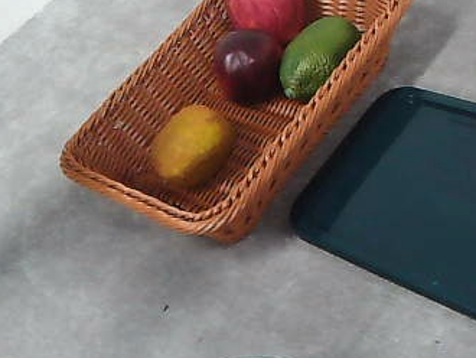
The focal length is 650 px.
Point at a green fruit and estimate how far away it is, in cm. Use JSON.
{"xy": [319, 54], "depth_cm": 51.3}
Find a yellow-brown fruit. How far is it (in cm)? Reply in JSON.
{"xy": [194, 143], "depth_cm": 50.4}
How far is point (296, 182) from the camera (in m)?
0.518
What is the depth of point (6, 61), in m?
0.786
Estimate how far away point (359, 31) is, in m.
0.579
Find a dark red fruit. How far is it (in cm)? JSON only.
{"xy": [247, 62], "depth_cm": 53.0}
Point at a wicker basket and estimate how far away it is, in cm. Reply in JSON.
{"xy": [140, 176], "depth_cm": 56.9}
